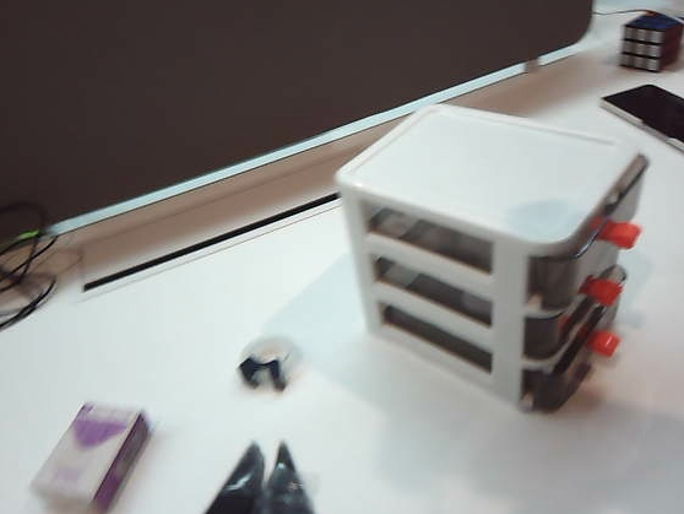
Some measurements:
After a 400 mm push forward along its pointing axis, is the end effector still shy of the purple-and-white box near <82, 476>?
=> No.
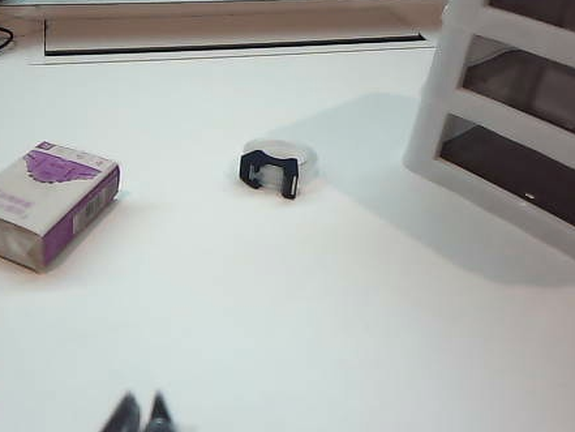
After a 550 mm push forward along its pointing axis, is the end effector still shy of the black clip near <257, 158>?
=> No.
